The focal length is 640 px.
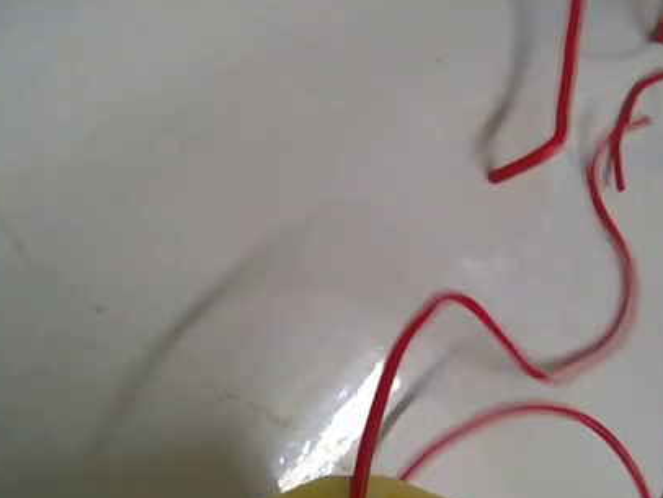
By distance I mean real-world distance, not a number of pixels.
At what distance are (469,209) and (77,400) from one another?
0.082 metres

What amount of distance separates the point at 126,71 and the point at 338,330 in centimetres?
5.6

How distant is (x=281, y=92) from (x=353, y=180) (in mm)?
20

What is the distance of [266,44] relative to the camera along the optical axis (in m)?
0.114

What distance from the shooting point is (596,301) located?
0.480ft

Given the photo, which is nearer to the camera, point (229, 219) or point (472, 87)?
point (229, 219)

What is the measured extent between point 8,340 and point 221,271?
0.107 feet

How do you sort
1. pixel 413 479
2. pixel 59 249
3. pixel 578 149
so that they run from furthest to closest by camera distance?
pixel 578 149
pixel 413 479
pixel 59 249

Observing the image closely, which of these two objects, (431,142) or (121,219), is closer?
(121,219)

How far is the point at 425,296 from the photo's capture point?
124mm

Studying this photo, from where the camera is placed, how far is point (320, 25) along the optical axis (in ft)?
0.394

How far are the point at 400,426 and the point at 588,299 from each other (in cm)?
5.8

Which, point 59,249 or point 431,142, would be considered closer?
point 59,249

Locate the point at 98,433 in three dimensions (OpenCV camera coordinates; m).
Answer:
(-0.034, 0.027, 0.094)

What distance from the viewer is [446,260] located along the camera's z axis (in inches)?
5.02

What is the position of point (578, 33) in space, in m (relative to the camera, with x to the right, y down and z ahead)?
(0.059, -0.052, 0.154)

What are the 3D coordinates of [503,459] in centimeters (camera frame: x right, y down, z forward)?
(3.5, 4.3, 12.9)

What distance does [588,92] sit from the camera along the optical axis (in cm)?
15.3

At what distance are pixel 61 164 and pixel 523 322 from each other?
0.094m

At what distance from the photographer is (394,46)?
5.01 inches

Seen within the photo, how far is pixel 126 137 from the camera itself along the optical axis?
10.1 centimetres

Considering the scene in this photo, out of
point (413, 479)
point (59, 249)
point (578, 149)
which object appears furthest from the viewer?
point (578, 149)

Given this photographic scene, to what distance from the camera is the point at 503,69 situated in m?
0.141
